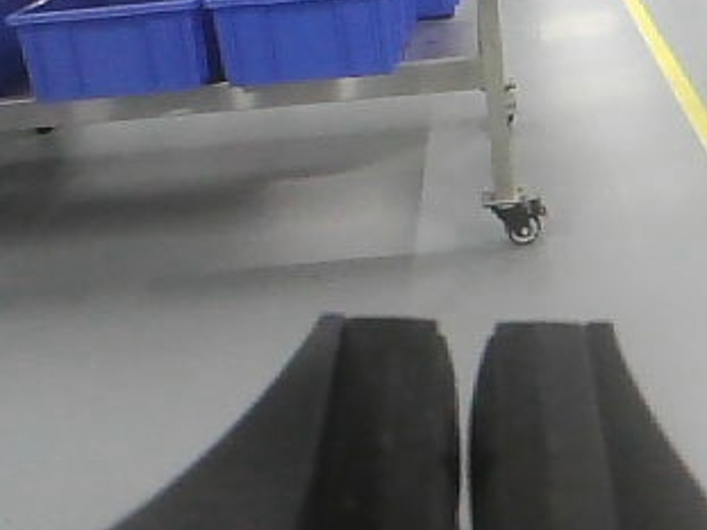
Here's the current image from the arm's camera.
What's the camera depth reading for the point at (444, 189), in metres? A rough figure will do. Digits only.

2.5

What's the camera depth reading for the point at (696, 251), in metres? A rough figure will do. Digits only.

2.1

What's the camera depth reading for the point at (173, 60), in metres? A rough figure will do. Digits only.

2.1

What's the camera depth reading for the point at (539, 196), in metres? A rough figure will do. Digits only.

2.4

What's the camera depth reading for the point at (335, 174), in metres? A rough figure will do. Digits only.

2.7

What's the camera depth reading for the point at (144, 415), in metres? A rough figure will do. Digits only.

1.9

